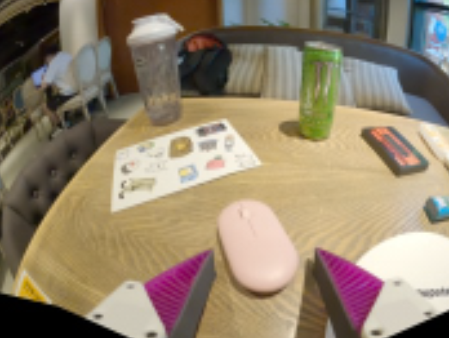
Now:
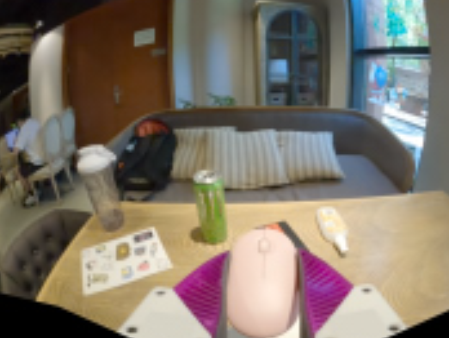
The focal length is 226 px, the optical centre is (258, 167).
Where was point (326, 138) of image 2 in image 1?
[392, 73]
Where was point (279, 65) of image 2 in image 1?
[338, 0]
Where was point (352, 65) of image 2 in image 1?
[412, 14]
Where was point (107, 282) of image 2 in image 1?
[153, 189]
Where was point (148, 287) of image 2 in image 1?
[224, 194]
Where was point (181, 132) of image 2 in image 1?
[237, 48]
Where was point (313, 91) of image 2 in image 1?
[369, 32]
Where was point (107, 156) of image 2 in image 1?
[172, 24]
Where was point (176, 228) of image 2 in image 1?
[259, 121]
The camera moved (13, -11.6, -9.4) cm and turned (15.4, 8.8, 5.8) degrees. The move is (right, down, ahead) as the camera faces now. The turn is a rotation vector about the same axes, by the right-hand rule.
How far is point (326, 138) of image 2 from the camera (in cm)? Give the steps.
Match in image 1: (392, 73)
Lens distortion: too large to triangulate
Estimated depth ≈ 137.8 cm
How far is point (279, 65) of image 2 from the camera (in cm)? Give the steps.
Match in image 1: (338, 0)
Lens distortion: too large to triangulate
Estimated depth ≈ 237.3 cm
